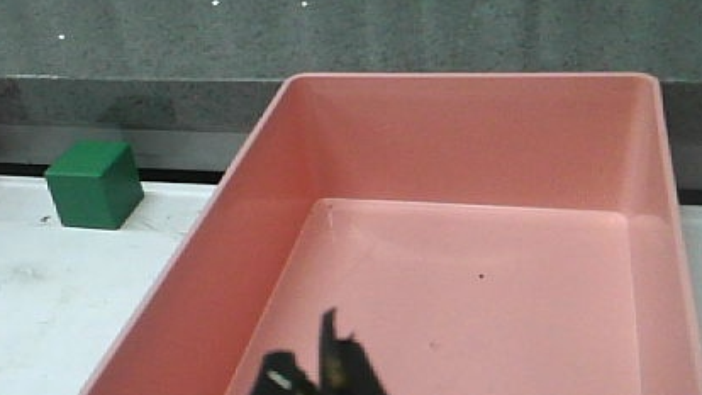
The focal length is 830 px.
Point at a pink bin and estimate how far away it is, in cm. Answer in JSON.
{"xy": [484, 219], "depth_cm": 57.8}
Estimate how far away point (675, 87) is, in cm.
53.0
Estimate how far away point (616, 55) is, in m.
0.57
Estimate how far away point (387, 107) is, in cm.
57.0
